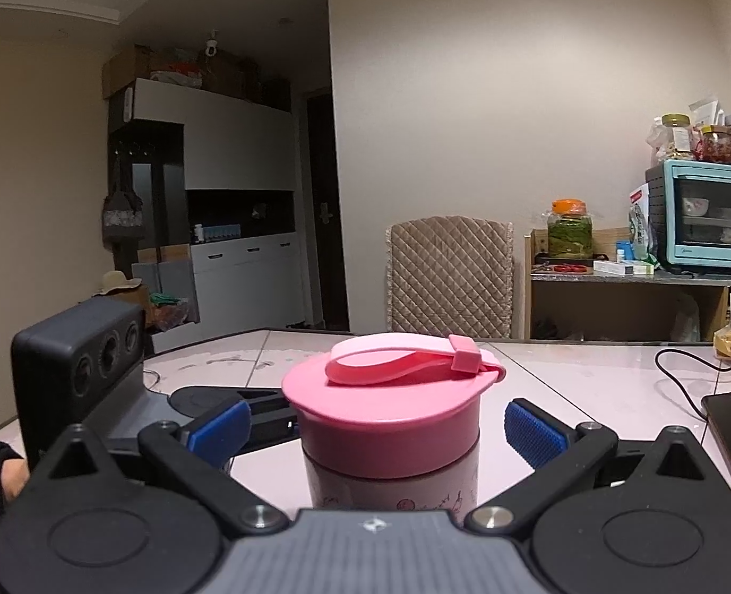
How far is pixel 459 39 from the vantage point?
3.927 feet

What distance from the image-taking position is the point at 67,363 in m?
0.114

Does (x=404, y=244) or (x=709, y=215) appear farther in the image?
(x=404, y=244)

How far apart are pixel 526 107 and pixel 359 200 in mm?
719

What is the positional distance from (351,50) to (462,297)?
3.555 ft

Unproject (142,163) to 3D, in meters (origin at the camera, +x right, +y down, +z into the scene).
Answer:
(-1.461, -0.880, 2.185)

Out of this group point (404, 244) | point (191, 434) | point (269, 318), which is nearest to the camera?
point (191, 434)

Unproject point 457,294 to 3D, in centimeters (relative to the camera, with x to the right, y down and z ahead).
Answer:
(29.3, -0.7, 124.7)

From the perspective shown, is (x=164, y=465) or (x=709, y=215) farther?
(x=709, y=215)

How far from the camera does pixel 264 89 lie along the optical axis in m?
2.850

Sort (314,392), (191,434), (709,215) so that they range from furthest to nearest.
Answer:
(709,215) > (314,392) > (191,434)

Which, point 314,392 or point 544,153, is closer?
point 314,392

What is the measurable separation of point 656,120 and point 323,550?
4.260ft

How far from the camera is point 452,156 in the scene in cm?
131.0

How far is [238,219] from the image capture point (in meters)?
2.958

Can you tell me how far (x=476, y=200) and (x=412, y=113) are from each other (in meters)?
0.404

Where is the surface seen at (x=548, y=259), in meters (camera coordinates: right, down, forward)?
(0.529, -0.112, 1.063)

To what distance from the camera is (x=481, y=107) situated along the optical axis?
1.224 m

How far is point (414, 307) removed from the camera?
4.280 feet

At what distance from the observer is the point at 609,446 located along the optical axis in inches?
3.09

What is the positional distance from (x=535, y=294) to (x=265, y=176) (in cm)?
232.9

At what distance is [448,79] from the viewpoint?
1.252m

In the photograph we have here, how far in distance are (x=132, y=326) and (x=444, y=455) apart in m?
0.160
